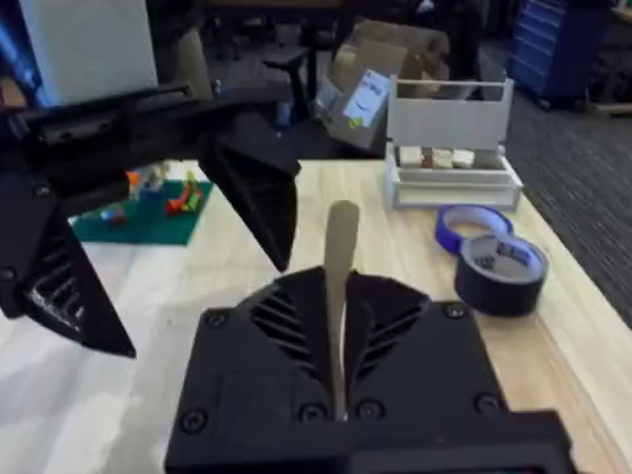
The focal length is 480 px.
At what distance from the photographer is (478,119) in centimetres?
72.7

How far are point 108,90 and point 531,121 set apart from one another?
3505 mm

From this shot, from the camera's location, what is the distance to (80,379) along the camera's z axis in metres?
0.44

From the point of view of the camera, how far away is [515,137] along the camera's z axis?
3.05m

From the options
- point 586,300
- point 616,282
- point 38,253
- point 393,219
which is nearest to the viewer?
point 38,253

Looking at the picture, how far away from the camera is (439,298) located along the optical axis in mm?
536

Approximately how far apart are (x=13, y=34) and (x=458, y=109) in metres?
0.59

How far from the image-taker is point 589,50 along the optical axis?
10.748 feet

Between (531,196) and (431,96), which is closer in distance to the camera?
(431,96)

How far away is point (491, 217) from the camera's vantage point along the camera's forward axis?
63.7cm

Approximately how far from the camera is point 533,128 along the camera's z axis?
3.18 metres

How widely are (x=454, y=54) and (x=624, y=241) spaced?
1.24 m

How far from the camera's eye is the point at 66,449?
38.7cm

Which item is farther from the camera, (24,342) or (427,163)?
(427,163)

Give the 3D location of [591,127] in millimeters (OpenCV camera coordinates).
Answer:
(1890, -755, 3224)

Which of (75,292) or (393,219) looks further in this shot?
(393,219)

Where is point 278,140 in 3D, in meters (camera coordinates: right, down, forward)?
(-0.024, -0.062, 0.307)

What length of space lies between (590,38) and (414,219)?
11.097 feet

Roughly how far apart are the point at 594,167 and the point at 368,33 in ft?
5.98

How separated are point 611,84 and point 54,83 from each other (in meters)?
4.17

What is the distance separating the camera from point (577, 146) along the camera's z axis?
2.95 m

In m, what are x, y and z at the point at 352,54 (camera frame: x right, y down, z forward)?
(0.121, -0.608, 1.591)

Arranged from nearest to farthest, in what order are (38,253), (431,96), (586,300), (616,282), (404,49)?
(38,253) < (586,300) < (431,96) < (404,49) < (616,282)
